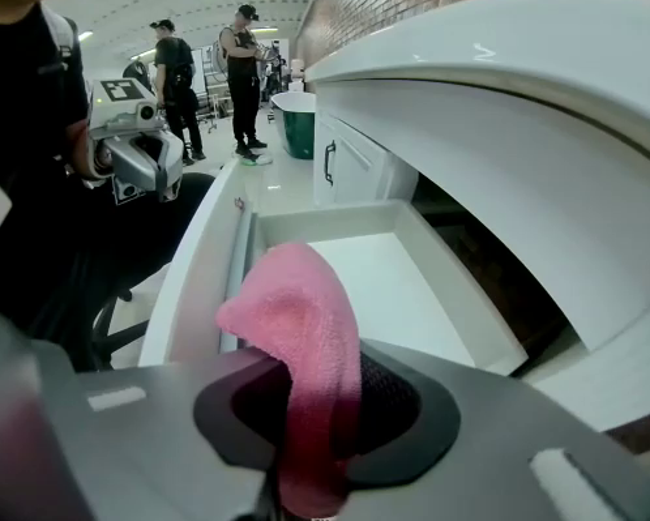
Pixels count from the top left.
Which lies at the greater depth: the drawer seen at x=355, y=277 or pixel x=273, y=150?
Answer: pixel x=273, y=150
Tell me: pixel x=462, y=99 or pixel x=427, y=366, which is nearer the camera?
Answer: pixel x=427, y=366
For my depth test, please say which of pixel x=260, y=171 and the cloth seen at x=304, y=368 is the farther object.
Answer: pixel x=260, y=171
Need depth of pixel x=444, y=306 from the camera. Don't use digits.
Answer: twenty-two centimetres
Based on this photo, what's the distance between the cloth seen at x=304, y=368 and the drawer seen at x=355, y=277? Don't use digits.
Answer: twenty centimetres
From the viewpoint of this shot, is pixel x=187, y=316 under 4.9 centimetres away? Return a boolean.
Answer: false
